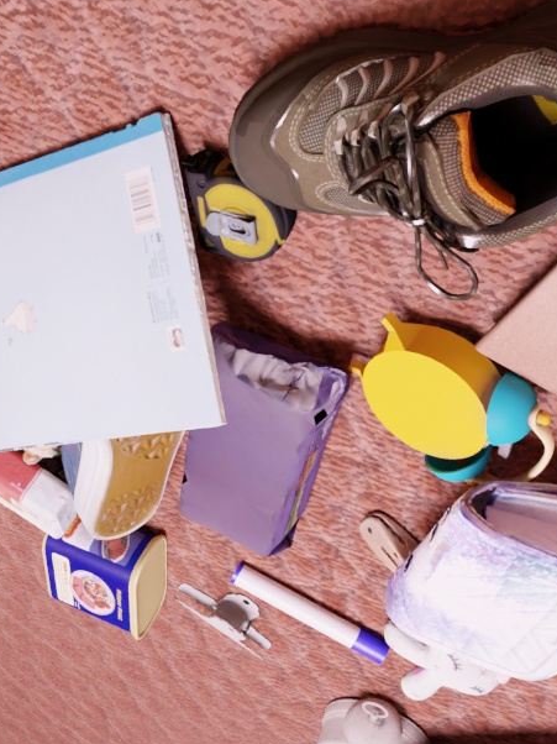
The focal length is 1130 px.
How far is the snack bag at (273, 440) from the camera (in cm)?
77.7
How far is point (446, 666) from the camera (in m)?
0.870
